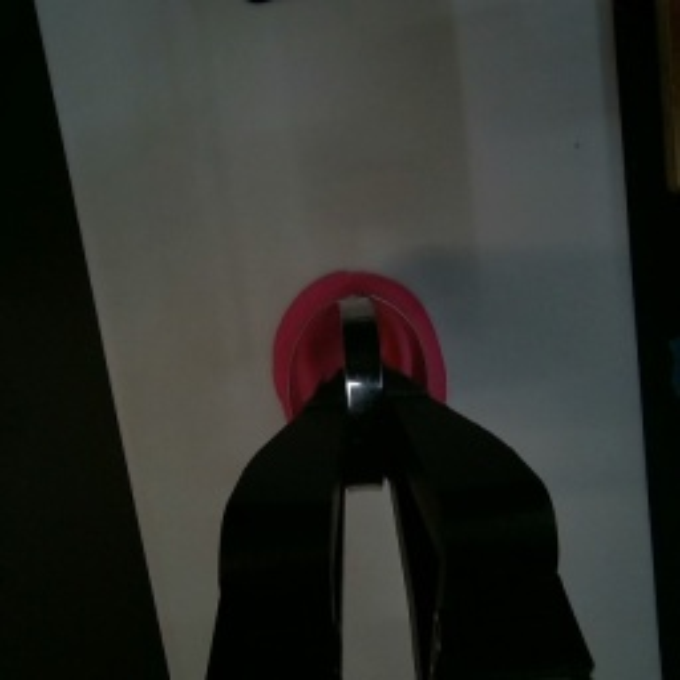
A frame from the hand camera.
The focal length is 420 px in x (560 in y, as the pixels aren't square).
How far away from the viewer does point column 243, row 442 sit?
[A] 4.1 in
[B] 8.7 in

[B] 8.7 in

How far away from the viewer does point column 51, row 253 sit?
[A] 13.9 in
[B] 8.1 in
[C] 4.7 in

[B] 8.1 in

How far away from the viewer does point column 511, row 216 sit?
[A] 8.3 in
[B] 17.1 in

[A] 8.3 in

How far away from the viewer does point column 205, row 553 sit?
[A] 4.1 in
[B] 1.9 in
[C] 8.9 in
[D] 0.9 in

[C] 8.9 in

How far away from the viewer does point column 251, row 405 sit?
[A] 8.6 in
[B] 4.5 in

[A] 8.6 in

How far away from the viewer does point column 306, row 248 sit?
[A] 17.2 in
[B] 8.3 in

[B] 8.3 in

